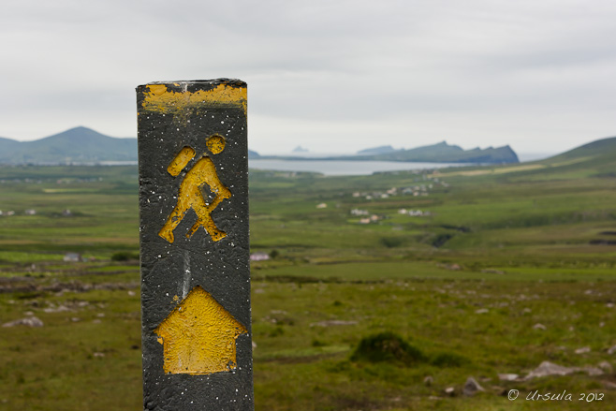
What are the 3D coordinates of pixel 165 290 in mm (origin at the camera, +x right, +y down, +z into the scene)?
(-1000, 597, 3600)

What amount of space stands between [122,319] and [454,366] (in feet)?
69.5

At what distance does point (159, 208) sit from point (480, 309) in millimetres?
33457

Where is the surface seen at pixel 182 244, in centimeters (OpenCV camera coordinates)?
(-88, 28, 360)

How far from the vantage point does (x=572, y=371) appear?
1736 cm

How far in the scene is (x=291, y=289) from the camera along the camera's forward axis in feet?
164

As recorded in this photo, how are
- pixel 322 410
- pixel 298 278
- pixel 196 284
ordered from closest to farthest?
1. pixel 196 284
2. pixel 322 410
3. pixel 298 278

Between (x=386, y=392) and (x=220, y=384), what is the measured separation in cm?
1539

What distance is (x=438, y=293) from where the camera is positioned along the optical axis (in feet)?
146

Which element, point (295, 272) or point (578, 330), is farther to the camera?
point (295, 272)

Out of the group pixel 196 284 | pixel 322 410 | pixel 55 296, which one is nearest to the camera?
pixel 196 284

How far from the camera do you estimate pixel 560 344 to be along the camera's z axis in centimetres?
2269

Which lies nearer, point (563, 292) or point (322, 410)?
point (322, 410)

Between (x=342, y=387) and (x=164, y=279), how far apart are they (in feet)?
52.7

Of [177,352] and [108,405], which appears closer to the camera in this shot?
[177,352]

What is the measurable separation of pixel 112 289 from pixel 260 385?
35.8 m

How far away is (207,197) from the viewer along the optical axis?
362 cm

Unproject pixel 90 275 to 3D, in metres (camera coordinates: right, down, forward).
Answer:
(-28.72, 9.27, 67.81)

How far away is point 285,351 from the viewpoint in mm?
24125

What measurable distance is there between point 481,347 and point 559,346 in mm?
3214

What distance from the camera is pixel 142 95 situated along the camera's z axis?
361 centimetres

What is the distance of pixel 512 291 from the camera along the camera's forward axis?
1826 inches

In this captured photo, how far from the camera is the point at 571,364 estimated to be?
18.9 m
